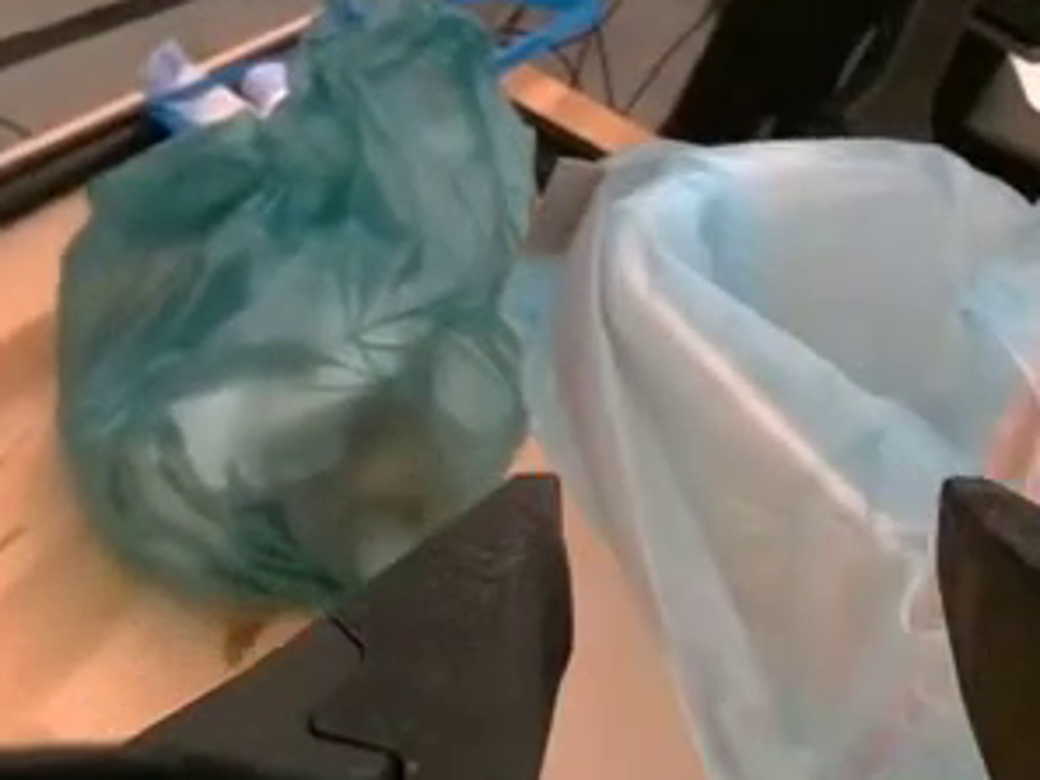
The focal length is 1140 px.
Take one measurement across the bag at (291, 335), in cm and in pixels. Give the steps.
True size ~ 22.1 cm
Opposite edges: (283, 600), (300, 51)
Apparent size = sqrt((300 - 283)**2 + (600 - 51)**2) = 549 px
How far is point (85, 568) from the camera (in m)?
0.442
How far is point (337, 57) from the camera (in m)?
0.450
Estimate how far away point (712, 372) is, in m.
0.203
